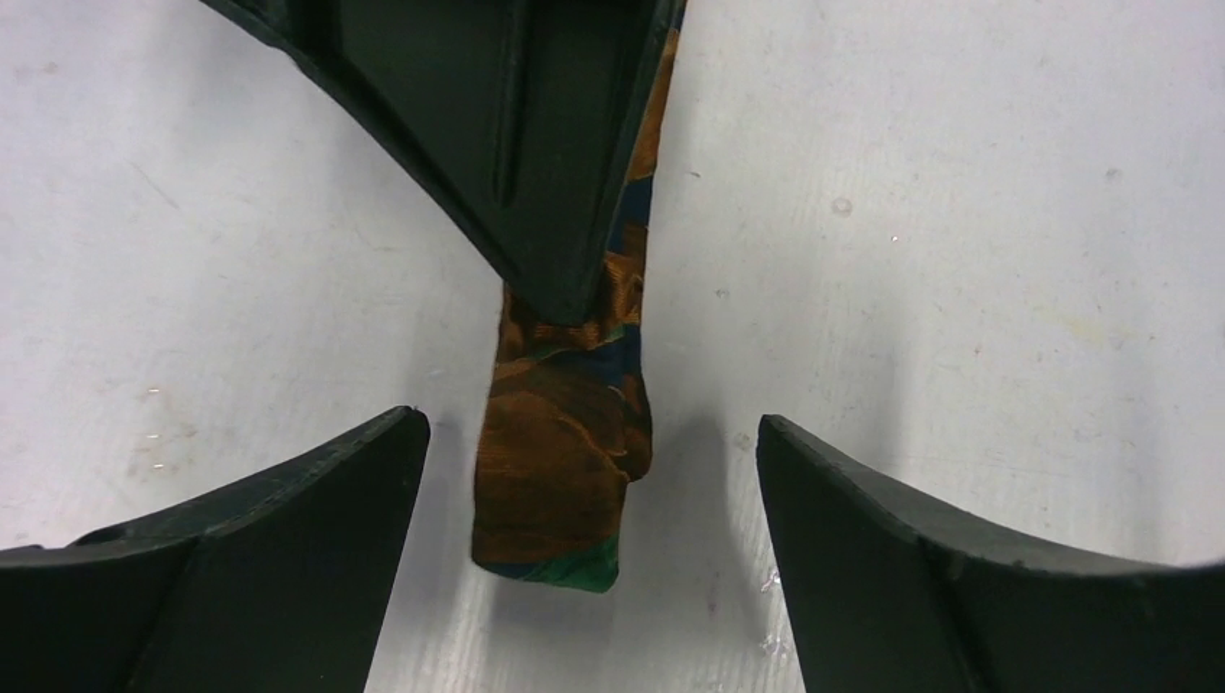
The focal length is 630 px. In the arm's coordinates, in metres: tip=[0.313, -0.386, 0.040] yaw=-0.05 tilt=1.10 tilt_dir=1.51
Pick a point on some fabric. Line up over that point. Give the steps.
Fabric: pixel (564, 451)
Where the gripper would land: (587, 425)
Gap right in the picture ≈ -0.005 m
Gap up in the picture ≈ -0.006 m
Picture right, in the arm's axes = (cos(yaw), sin(yaw)) = (cos(-0.05), sin(-0.05)) = (0.999, -0.050)
Picture up, in the arm's axes = (-sin(yaw), cos(yaw)) = (0.050, 0.999)
Move = gap right × picture right + gap up × picture up = -0.005 × (0.999, -0.050) + (-0.006) × (0.050, 0.999) = (-0.005, -0.006) m
Goal = tip + move = (0.313, -0.386) + (-0.005, -0.006) = (0.308, -0.392) m
Distance to move = √((-0.005)² + (-0.006)²) = 0.008 m
Lined up already (within 0.02 m)? 0.008 < 0.02, so yes
